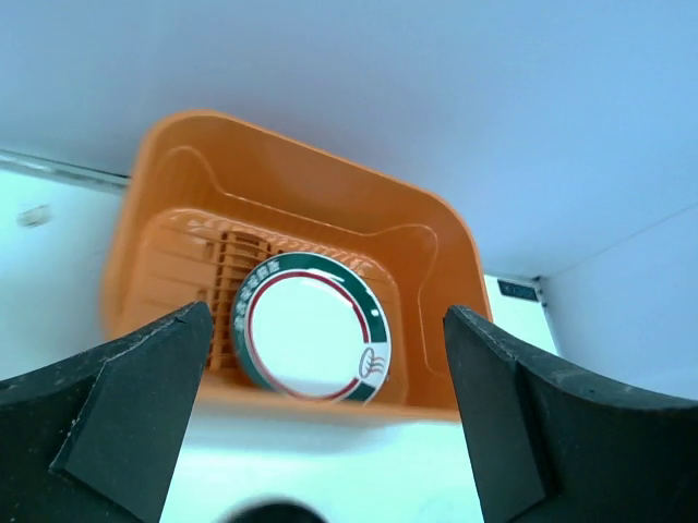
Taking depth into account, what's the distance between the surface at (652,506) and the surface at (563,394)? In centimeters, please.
Roughly 1.9 cm in a straight line.
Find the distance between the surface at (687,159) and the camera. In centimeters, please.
I'd estimate 59.2 cm.
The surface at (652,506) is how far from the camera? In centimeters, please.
The depth is 5.4 cm.
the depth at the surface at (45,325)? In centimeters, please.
The surface at (45,325) sits about 40.6 cm away.
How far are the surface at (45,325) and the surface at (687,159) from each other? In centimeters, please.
Estimated: 81.7 cm.
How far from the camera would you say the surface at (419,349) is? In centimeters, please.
Somewhere near 55.3 cm.
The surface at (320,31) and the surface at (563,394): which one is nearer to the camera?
The surface at (563,394) is closer.
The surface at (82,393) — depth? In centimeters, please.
I'd say 7.9 cm.
